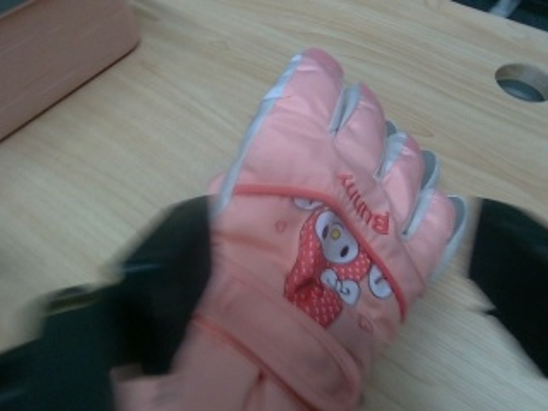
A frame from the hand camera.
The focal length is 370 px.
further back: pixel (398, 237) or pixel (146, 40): pixel (146, 40)
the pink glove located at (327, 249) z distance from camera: 13.7 cm
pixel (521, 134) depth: 26.2 cm
